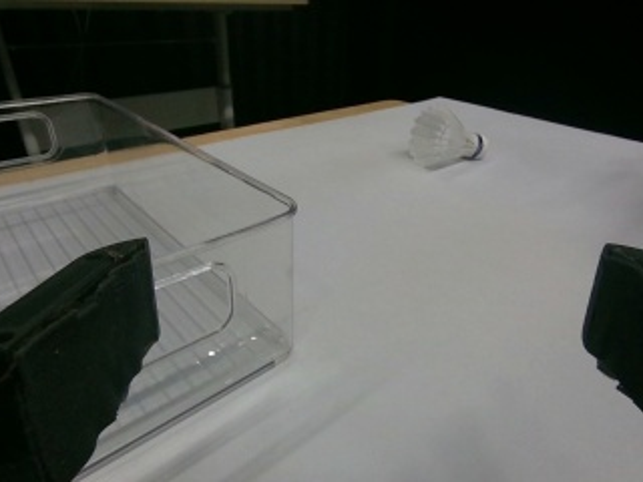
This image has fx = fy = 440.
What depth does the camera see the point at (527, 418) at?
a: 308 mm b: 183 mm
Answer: b
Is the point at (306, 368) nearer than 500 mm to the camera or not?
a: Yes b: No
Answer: a
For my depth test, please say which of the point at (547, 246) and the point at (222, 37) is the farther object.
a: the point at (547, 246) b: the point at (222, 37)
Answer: b
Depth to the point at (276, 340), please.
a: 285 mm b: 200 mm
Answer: b
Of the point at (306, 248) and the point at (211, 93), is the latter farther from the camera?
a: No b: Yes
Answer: b
